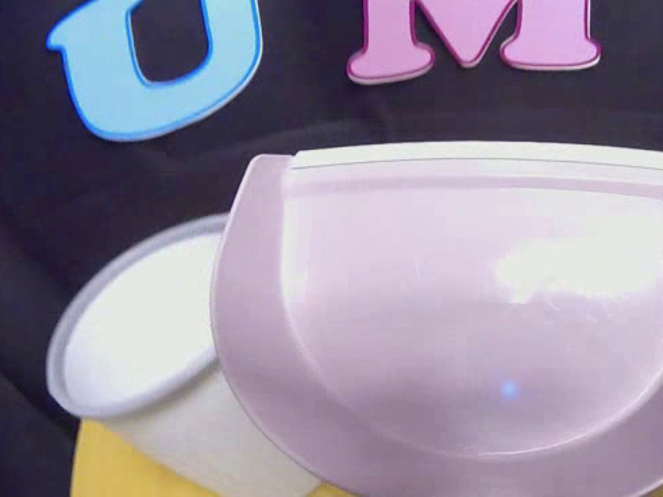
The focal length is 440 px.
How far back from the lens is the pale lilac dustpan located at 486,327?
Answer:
Approximately 144 mm
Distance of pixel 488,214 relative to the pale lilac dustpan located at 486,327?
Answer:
Approximately 49 mm
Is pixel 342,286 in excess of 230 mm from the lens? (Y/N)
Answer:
N
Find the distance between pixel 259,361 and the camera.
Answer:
Approximately 149 mm
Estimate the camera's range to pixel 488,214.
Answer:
Approximately 156 mm
